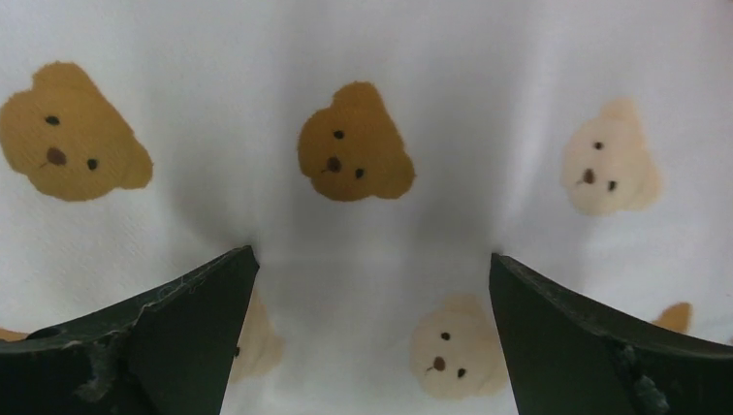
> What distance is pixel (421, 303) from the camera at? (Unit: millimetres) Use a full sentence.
Measured from the camera, pixel (421, 303) is 150 mm away.
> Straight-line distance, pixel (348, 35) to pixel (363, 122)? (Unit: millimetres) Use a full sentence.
Taking depth into account, pixel (348, 35) and pixel (363, 122) are 25 mm apart.
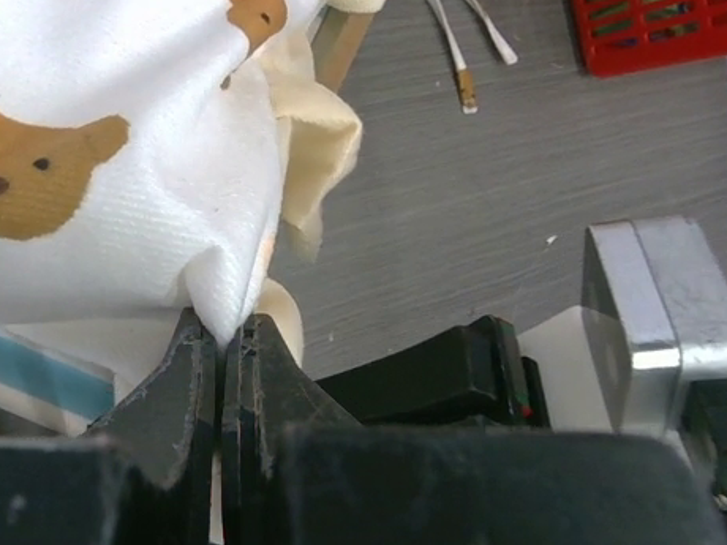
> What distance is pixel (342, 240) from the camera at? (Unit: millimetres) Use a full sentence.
Measured from the camera, pixel (342, 240) is 482 mm away.
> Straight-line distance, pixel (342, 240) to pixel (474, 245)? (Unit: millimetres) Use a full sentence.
Taking depth into account, pixel (342, 240) and pixel (474, 245) are 121 mm apart.
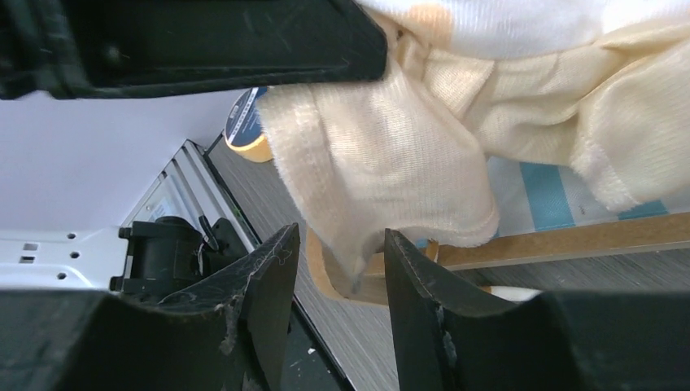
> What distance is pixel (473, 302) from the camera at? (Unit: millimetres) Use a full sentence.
Measured from the camera, pixel (473, 302) is 73 mm away.
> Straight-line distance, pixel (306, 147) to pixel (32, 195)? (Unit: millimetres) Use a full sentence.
Taking depth into account, pixel (306, 147) and pixel (32, 195) are 640 mm apart.
